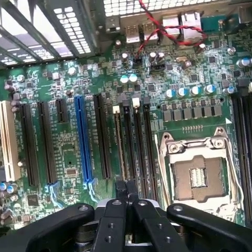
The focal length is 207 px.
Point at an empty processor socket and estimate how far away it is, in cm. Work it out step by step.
Location: (198, 176)
Edge pixels: (163, 179), (235, 172)
Apparent size = √((235 - 163)² + (179 - 172)²) = 72 px
Real size ≈ 7.4 cm
Distance = focal length × real size / apparent size = 207 × 7.4 / 72 = 21.3 cm
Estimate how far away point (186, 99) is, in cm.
21.7
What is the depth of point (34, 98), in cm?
22.8
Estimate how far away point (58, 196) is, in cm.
22.8
